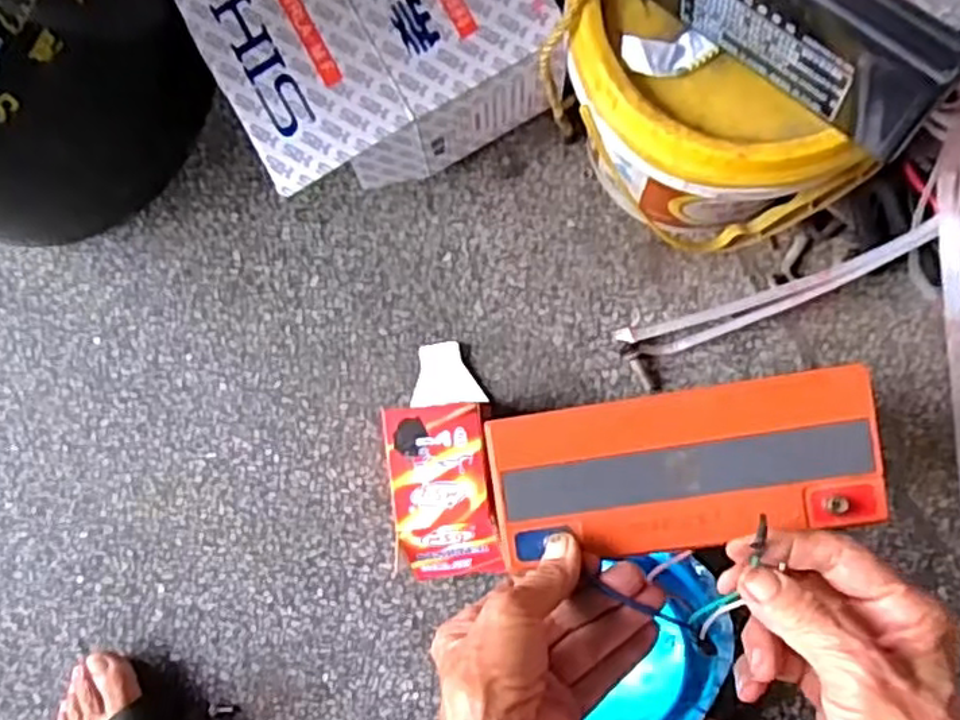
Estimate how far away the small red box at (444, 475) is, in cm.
53.8
